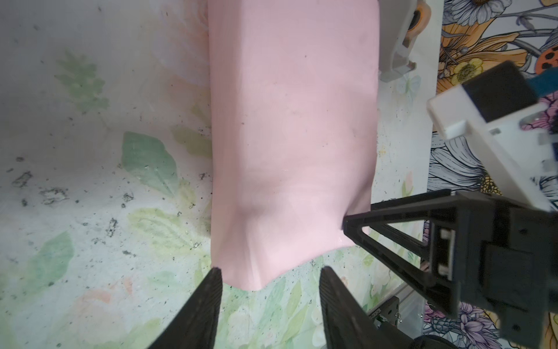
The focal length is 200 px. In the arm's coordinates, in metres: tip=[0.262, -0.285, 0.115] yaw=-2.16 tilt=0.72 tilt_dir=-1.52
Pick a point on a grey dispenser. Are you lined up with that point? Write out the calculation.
Grey dispenser: pixel (395, 45)
Going straight down, the gripper lands at: (239, 254)
Offset right in the image: about 0.279 m
Offset up in the image: about 0.213 m
Image right, in the arm's axes = (cos(yaw), sin(yaw)) = (cos(-2.16), sin(-2.16)) = (-0.556, -0.831)
Image up, in the arm's axes = (-sin(yaw), cos(yaw)) = (0.831, -0.556)
Move = offset right * image right + offset up * image up = 0.279 * (-0.556, -0.831) + 0.213 * (0.831, -0.556) = (0.022, -0.350) m
New position = tip + move = (0.262, -0.285) + (0.022, -0.350) = (0.284, -0.635) m
Distance to move = sqrt(0.022^2 + (-0.350)^2) = 0.351 m
Lined up (within 0.02 m)? 0.351 >= 0.02, so no
